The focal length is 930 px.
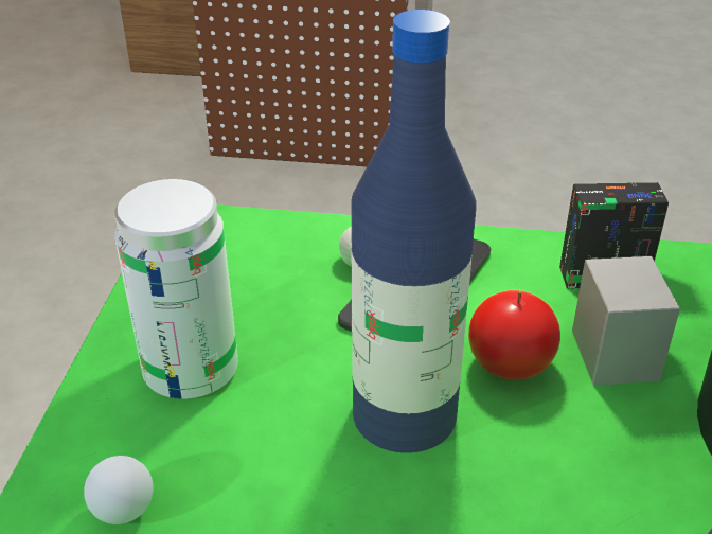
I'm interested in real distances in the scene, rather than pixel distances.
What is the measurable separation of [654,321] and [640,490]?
0.394ft

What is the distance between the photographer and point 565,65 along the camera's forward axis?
102.75 inches

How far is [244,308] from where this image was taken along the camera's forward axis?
77.2cm

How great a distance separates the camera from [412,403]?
0.62m

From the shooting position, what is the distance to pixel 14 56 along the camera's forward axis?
2656 millimetres

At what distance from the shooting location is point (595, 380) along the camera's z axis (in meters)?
0.70

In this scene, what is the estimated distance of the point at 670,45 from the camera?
8.903ft

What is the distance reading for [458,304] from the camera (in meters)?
0.58

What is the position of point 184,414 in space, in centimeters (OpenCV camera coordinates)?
(-12.4, 10.8, 67.9)

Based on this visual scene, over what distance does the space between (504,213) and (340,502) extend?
58.37 inches

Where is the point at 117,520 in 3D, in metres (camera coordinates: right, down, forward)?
(-0.150, 0.159, 0.585)

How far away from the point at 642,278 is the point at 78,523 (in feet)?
1.41

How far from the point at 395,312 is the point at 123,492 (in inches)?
7.98

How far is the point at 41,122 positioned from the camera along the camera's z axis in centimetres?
235.7

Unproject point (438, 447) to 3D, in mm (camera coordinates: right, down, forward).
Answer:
(58, 127, 653)

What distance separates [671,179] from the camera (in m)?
2.14

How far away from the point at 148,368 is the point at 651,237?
41.2cm

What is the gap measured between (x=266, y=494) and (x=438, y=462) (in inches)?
4.70
